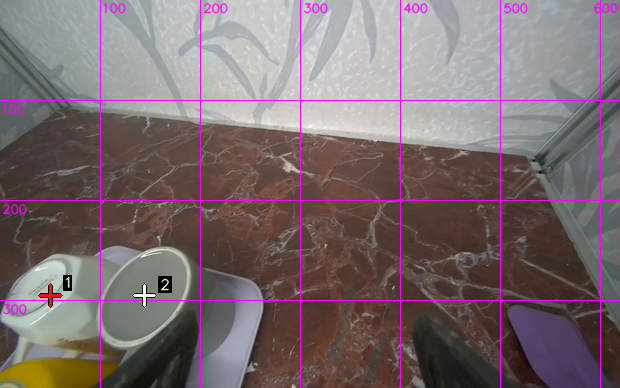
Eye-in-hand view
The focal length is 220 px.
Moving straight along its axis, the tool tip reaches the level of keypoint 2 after 69 mm.
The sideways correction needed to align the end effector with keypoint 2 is 131 mm to the left.
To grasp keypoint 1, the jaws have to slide left.
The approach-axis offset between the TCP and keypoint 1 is 72 mm.
